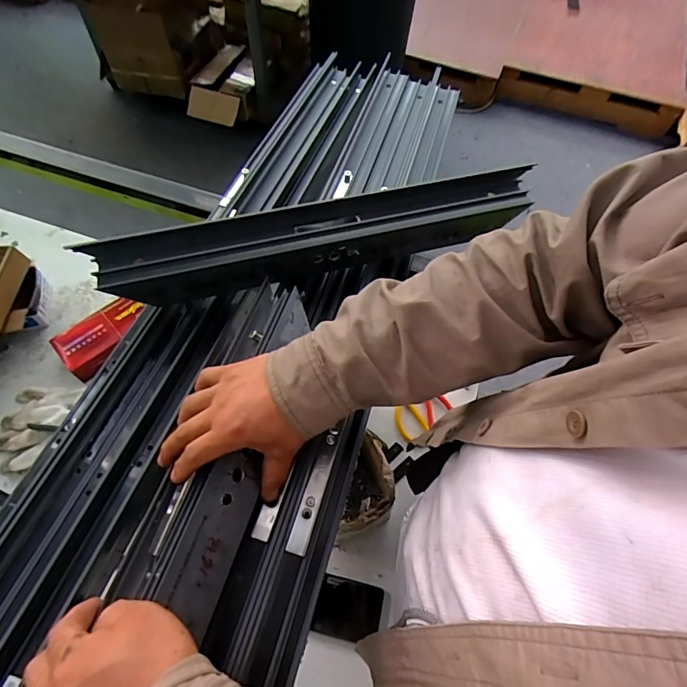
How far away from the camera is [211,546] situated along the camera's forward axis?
0.35 m

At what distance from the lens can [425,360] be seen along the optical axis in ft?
1.10

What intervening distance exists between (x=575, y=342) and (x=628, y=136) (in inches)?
101.98

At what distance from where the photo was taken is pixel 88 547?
41.1 centimetres

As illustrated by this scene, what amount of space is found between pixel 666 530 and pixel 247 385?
0.29 m

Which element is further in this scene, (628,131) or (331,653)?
(628,131)

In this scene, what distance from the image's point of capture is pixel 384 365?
0.34 meters

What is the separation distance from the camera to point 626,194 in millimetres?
276

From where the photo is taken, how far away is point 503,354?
1.047ft

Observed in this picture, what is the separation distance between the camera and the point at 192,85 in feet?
5.67

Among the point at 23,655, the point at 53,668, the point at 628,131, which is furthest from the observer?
the point at 628,131

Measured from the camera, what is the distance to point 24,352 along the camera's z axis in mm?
787

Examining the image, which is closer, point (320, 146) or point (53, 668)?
point (53, 668)

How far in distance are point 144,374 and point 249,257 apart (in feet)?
0.62

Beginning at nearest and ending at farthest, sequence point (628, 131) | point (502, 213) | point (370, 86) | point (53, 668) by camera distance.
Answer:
point (53, 668), point (502, 213), point (370, 86), point (628, 131)

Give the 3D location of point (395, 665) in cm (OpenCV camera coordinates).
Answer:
(4.4, 27.6, 36.5)

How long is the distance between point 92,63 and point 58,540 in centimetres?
208.7

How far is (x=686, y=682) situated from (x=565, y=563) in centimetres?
7.0

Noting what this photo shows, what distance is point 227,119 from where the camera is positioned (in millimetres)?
1761

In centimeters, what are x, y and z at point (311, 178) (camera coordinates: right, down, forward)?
(-6.5, -32.9, 84.8)

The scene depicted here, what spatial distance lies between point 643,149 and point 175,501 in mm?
2823

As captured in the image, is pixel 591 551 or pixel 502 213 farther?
pixel 502 213

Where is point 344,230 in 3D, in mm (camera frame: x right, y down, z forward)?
(1, -135, 506)
